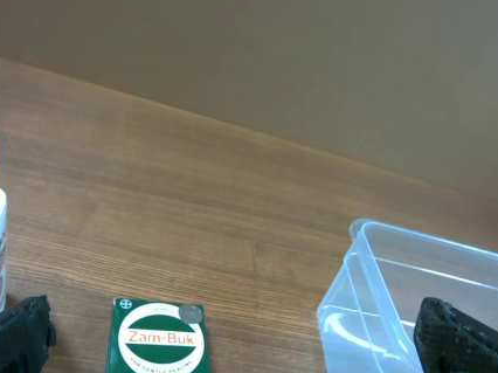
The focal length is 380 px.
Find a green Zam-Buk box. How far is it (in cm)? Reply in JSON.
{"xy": [158, 346], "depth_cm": 23.8}
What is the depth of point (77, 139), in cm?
44.8
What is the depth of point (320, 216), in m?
0.475
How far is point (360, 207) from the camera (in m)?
0.527
